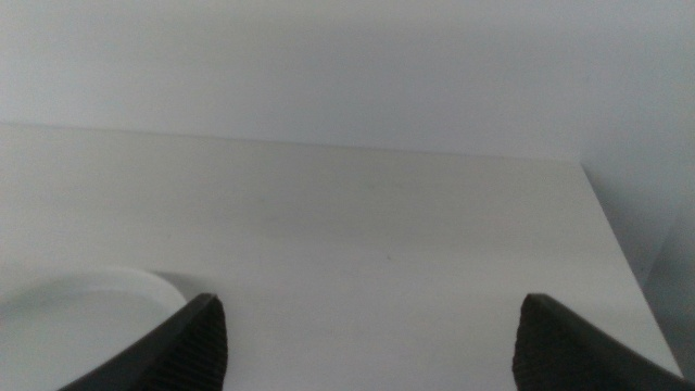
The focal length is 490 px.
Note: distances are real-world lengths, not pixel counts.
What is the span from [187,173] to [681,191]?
2.019ft

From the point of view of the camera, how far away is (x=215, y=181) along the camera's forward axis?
593 millimetres

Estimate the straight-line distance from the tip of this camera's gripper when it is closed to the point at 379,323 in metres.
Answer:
0.298

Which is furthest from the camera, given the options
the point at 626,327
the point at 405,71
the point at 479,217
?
the point at 405,71

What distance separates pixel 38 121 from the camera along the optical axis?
2.378 ft

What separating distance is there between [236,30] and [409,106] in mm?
233

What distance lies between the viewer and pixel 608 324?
1.314 ft

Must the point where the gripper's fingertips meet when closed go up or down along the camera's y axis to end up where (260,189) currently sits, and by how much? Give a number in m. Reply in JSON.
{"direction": "up", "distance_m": 0.042}

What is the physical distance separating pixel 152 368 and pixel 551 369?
0.077 m

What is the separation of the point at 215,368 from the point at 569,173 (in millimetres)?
583

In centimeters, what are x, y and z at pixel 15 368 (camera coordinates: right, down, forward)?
(-24.2, 12.7, 36.6)

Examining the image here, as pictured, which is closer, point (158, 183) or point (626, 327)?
point (626, 327)

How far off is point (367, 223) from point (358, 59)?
0.691 ft

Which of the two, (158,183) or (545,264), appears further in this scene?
(158,183)

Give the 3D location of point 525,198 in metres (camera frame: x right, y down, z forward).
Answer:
(0.208, 0.000, 0.553)

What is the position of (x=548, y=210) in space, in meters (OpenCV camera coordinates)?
(0.226, 0.013, 0.533)

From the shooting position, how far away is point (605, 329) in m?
0.396

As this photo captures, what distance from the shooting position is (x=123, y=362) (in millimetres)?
83

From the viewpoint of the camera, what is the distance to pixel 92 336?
0.393 metres

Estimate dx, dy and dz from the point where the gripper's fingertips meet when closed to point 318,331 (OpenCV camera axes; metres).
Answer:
(-0.025, 0.077, 0.282)

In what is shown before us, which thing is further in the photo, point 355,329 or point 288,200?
point 288,200

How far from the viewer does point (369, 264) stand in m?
0.466

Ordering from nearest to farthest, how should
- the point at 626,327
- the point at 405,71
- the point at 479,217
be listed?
the point at 626,327 < the point at 479,217 < the point at 405,71

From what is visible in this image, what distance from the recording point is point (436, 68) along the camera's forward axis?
59.1cm

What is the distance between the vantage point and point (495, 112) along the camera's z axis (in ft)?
1.988

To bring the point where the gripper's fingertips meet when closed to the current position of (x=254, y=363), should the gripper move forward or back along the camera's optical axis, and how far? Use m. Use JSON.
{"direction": "forward", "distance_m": 0.256}

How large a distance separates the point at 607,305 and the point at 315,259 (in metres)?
0.259
